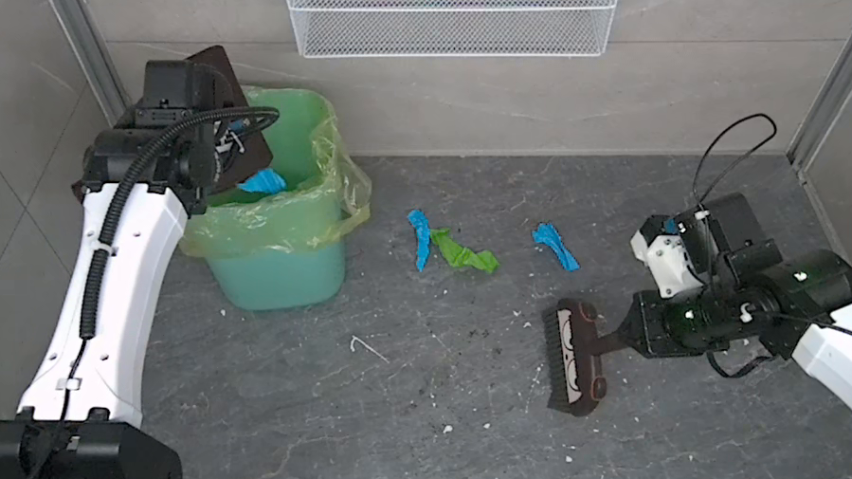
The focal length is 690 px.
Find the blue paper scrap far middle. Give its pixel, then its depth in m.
(547, 233), 1.107 m
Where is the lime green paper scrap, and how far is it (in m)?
(480, 259), 1.069 m
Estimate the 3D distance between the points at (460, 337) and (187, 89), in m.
0.556
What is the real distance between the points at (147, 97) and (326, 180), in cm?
28.1
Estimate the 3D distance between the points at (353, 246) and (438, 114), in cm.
28.5
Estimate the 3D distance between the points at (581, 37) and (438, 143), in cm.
34.6
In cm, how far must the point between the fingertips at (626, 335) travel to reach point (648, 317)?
10.9
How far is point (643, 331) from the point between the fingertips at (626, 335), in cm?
11.0
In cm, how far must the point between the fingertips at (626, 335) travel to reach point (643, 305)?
11.2
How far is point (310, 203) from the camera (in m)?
0.833
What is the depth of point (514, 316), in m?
1.030
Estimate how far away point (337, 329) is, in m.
1.016
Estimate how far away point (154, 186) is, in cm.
52.2
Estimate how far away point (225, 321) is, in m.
1.030
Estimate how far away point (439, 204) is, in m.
1.168
